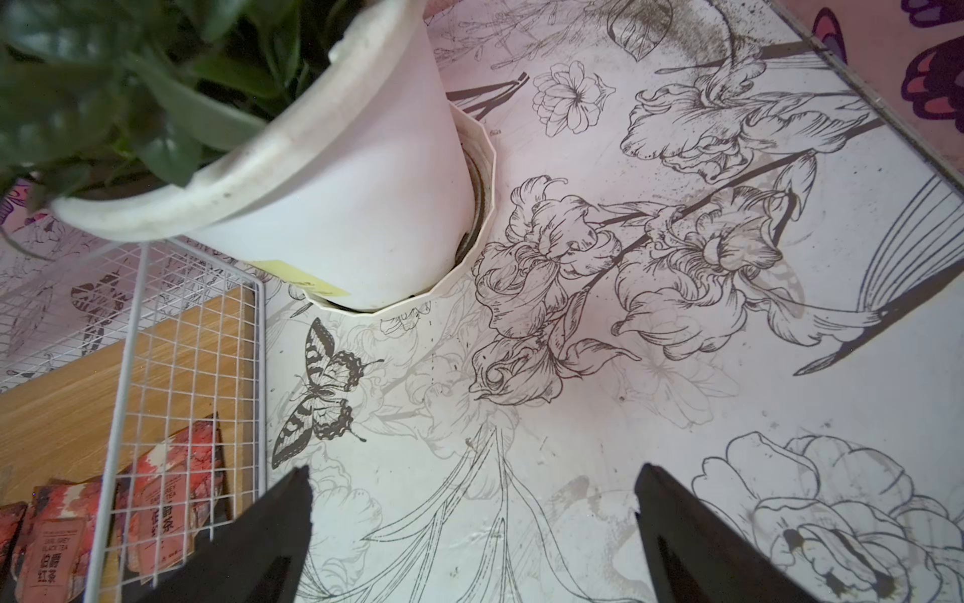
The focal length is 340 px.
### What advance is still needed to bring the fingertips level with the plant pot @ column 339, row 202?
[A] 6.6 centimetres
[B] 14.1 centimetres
A

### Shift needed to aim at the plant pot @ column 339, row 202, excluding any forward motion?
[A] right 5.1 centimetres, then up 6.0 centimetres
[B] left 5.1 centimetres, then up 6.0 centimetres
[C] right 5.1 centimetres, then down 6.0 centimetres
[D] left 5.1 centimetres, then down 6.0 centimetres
B

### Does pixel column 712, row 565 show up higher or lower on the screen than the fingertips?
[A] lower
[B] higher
A

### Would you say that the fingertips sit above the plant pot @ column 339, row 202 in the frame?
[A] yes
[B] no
B

